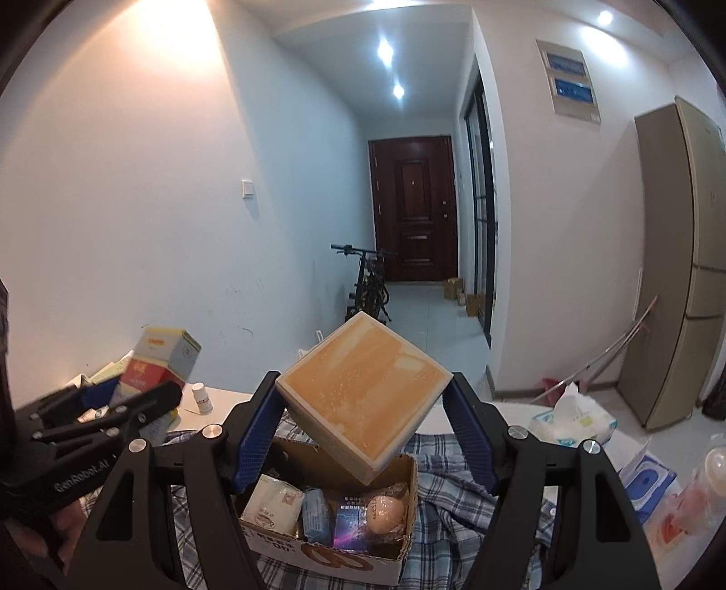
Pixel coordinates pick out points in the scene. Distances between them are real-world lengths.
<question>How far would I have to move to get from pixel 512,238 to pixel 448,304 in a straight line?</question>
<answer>200cm</answer>
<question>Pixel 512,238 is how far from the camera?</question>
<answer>121cm</answer>
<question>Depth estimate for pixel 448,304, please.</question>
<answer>316cm</answer>
